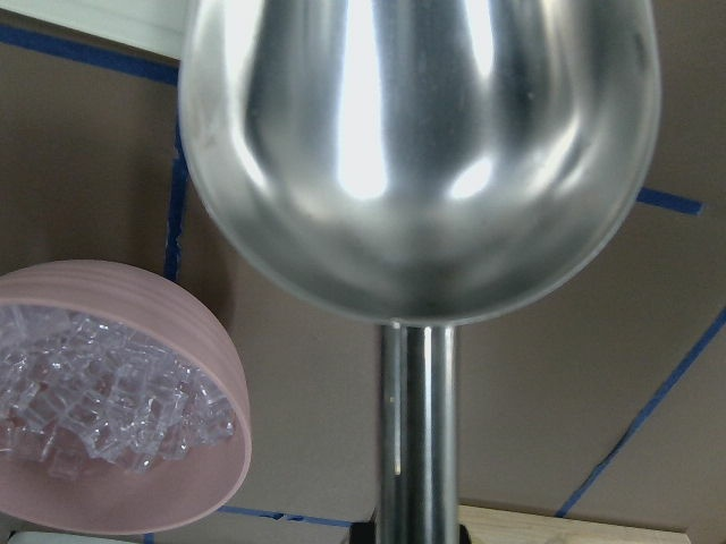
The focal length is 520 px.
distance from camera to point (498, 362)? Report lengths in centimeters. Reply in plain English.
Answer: The distance between the lens and point (498, 362) is 40.8 cm.
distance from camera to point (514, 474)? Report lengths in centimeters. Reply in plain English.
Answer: The distance between the lens and point (514, 474) is 48.8 cm.
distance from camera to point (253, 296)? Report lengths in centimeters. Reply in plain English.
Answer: The distance between the lens and point (253, 296) is 36.5 cm.
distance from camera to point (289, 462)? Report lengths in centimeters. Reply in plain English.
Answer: The distance between the lens and point (289, 462) is 46.9 cm.
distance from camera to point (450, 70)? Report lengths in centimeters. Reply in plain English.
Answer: The distance between the lens and point (450, 70) is 11.9 cm.
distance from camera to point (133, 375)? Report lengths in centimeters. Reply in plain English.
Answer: The distance between the lens and point (133, 375) is 33.2 cm.
